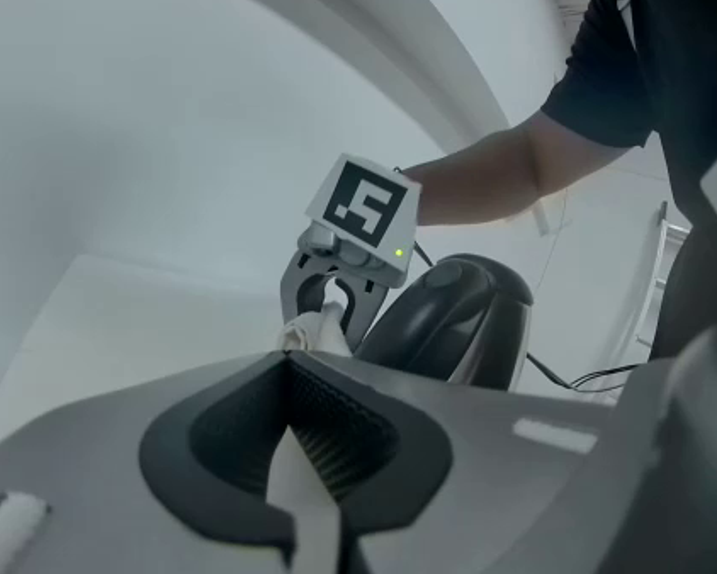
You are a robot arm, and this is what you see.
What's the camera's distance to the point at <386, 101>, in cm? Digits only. 56.2
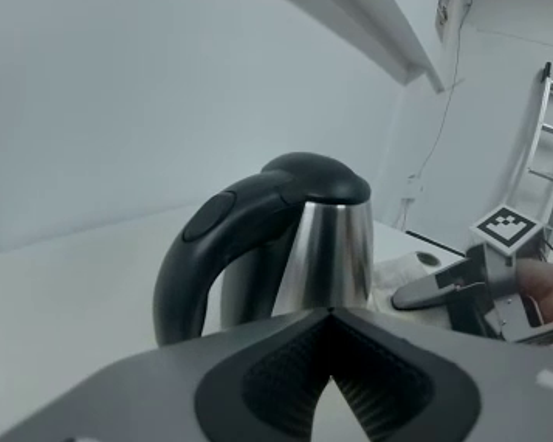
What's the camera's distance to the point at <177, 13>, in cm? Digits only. 34.9
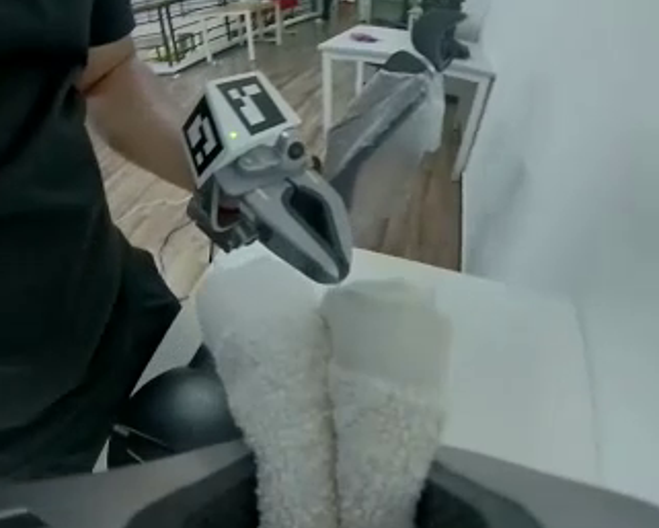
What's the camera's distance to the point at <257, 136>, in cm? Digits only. 23.6
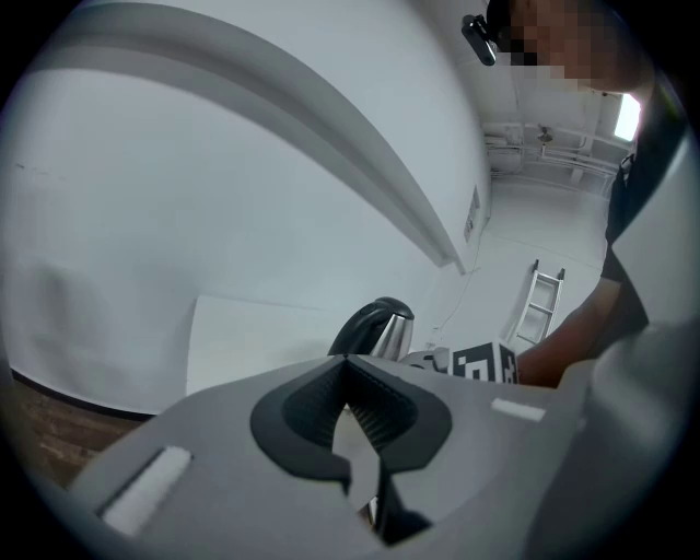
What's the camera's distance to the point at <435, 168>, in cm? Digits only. 73.3
